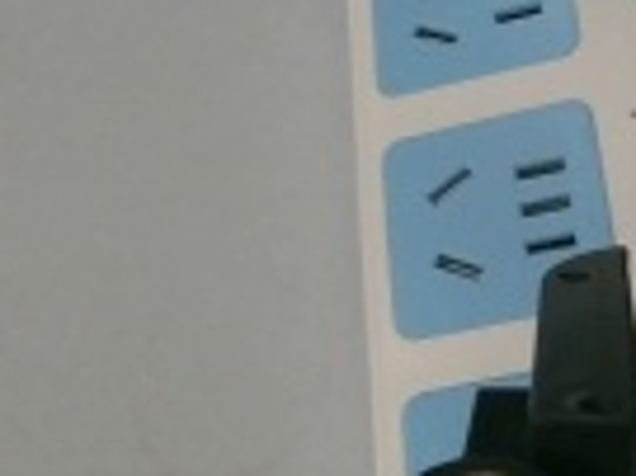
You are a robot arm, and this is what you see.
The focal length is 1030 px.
The distance from the spot at (x=266, y=322) to the strip @ (x=511, y=134) is 6.4 centimetres.
The distance from the spot at (x=299, y=336) to the spot at (x=171, y=379) is 2.6 centimetres.
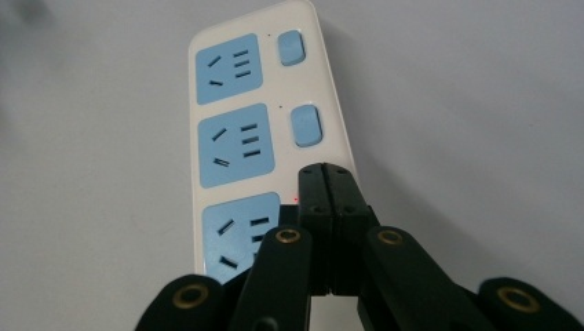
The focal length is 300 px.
The distance from the power strip @ (x=234, y=124) to the spot at (x=515, y=108) is 12.6 centimetres.
The distance from the spot at (x=98, y=261) to the spot at (x=119, y=302) is 2.8 centimetres.
